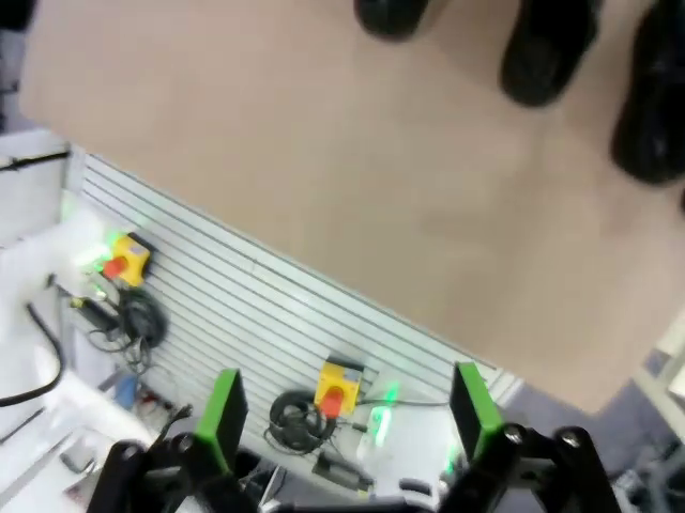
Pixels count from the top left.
Please tell me whether the spot at (482,45) or the spot at (131,263) is farther from the camera.
Answer:
The spot at (131,263).
I'd like the distance from the camera to the spot at (627,377). [millimeters] A rough figure will do.
Answer:
440mm.
depth from camera for the spot at (63,274)
[millimeters] A rough figure will do.
Answer:
653mm.
